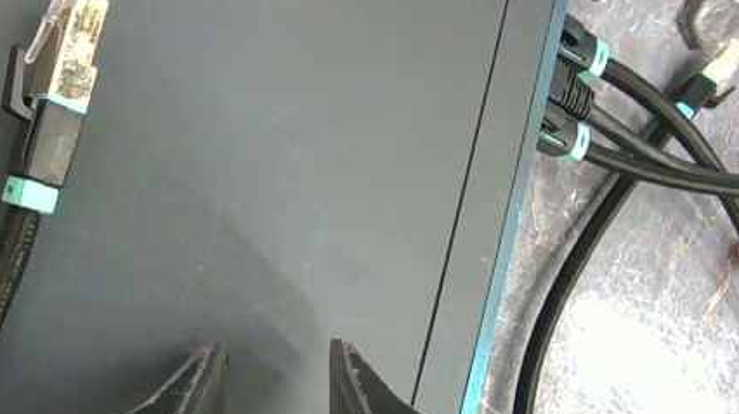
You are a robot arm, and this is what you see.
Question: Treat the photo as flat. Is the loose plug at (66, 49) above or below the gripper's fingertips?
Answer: The loose plug at (66, 49) appears above the gripper's fingertips in the photo.

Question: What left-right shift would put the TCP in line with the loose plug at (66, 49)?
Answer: It's 3.9 cm left.

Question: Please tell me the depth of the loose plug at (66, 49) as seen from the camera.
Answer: 12.7 cm from the camera.

